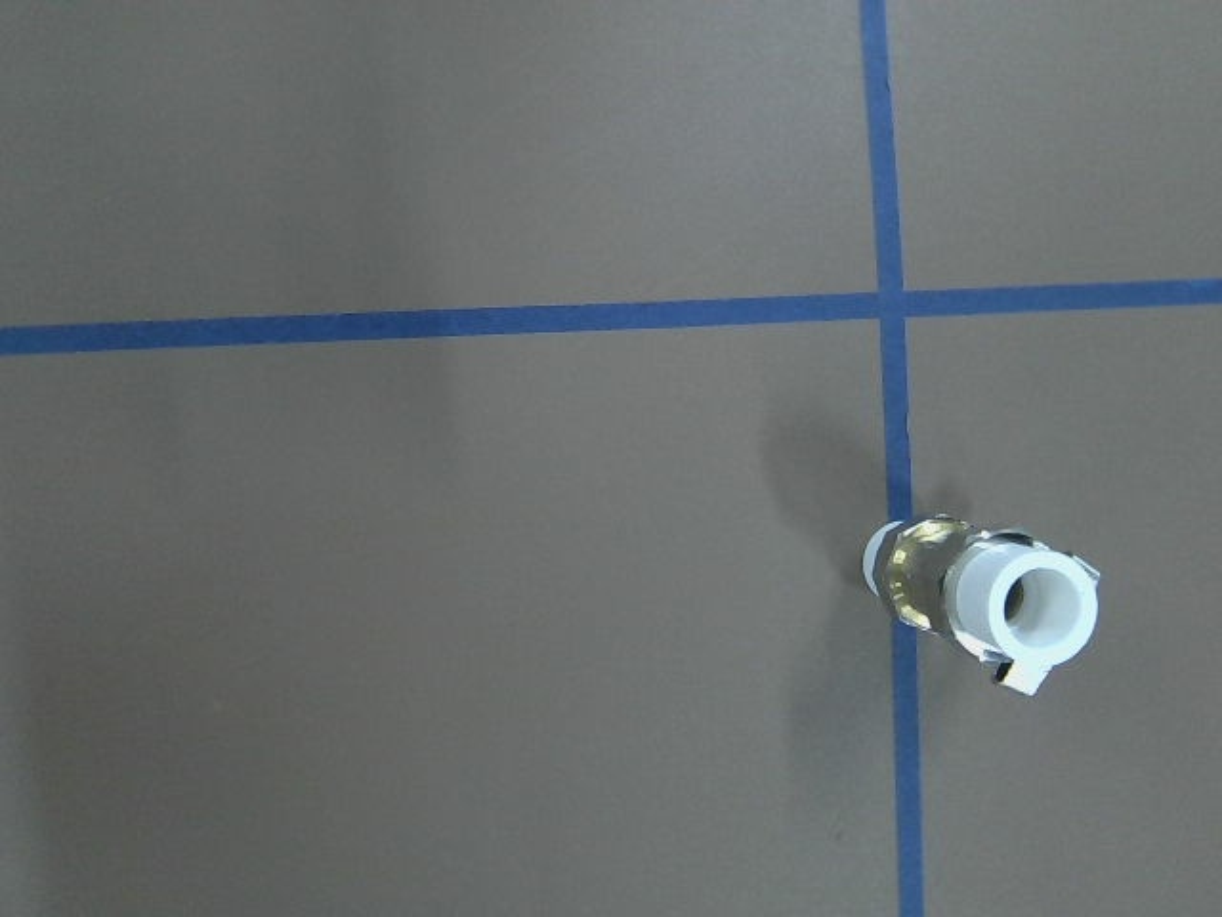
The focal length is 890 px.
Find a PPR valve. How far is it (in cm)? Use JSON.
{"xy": [1016, 600], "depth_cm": 27.6}
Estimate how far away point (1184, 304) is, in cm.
35.1
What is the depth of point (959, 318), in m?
0.345
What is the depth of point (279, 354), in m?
0.327
